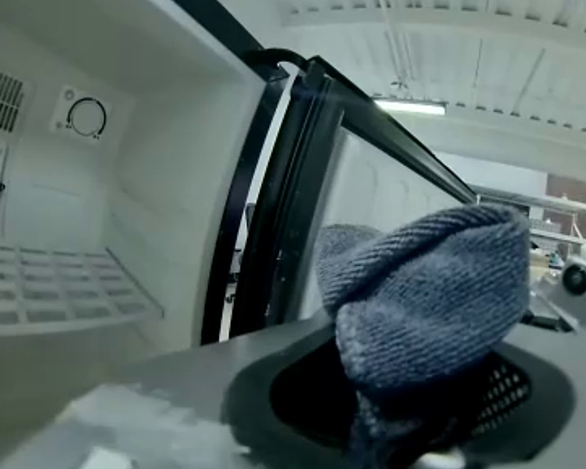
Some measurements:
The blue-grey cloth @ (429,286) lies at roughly 0.06 metres from the camera.
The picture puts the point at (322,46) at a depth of 2.29 metres.
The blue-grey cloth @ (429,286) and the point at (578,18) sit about 2.35 metres from each other.
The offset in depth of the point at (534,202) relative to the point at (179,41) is 1.71 metres.
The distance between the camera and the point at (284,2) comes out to 1.87 metres.
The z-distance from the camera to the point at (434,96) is 2.40 metres.
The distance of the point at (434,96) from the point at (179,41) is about 3.30 metres.
